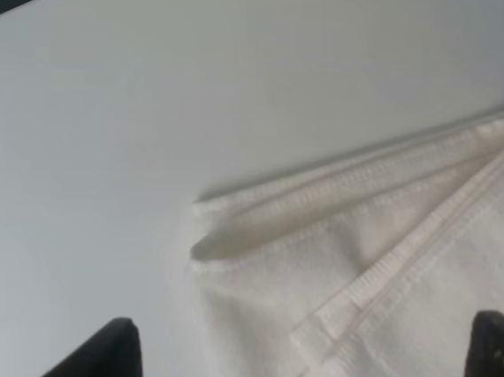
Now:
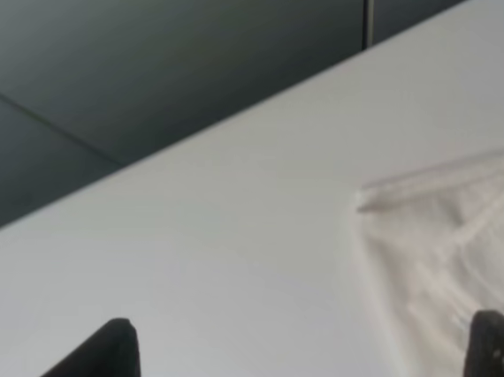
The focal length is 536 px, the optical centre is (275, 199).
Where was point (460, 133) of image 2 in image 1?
[363, 107]
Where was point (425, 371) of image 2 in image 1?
out of view
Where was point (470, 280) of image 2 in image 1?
[372, 356]
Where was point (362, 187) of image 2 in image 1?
[202, 200]
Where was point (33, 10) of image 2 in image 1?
out of view
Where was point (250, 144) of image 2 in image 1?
out of view
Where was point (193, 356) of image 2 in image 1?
out of view
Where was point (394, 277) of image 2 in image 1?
[255, 358]
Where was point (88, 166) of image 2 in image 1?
out of view
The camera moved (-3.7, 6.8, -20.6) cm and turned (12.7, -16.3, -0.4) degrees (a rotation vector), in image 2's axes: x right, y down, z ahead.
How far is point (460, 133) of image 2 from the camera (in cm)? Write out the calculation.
Same point in image 1: (363, 107)
Lens distortion: small
Without the rotation = (363, 107) rotated by (-12.7, 16.3, 0.4) degrees = (530, 226)
Disparity in y = 226 − 133 = 93 px
Pixels from centre = 226 − 199 = 27 px
Depth = (focal length × move down − pixels from centre × move ahead) / disparity = (536 × 6.8 − 27 × (-20.6)) / 93 = (3644.8 − (-556.2)) / 93 = 4201 / 93 = 45.2 cm
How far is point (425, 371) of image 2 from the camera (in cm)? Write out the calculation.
Same point in image 1: out of view, so can't triangulate
Depth by eye ≈ 41.6 cm
